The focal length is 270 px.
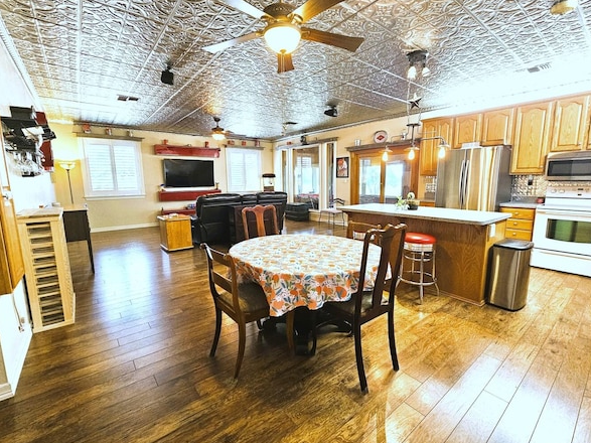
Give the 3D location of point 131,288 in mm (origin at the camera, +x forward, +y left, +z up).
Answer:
(3350, 1955, -795)

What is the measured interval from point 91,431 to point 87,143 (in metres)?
7.02

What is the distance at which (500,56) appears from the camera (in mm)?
2971

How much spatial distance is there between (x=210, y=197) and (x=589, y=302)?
525 centimetres

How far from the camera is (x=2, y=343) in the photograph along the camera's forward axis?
1.71 metres

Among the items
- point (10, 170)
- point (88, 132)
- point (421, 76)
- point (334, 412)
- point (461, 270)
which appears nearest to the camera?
point (334, 412)

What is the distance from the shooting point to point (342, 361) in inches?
78.2

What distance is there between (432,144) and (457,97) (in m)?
0.83

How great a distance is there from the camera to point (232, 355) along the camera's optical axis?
2.07m

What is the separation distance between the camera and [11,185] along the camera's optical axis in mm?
2242

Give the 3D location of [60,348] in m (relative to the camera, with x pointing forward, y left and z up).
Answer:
(2.20, 1.82, -0.99)

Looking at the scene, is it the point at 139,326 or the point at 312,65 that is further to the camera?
the point at 312,65

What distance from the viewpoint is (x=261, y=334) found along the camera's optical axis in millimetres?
2358

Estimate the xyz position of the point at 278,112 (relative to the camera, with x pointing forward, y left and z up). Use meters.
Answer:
(5.55, 0.34, 2.24)

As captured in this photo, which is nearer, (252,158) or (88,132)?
(88,132)

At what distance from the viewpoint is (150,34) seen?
2.54 meters

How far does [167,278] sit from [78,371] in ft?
5.70

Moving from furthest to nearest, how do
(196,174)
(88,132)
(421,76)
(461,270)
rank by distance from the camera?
(196,174)
(88,132)
(421,76)
(461,270)

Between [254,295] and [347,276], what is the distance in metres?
0.67

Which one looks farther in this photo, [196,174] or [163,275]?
[196,174]

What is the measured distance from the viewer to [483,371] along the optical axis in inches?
72.6

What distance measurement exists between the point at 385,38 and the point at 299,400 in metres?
3.11

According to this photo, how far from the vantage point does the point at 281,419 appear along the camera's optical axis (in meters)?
1.53
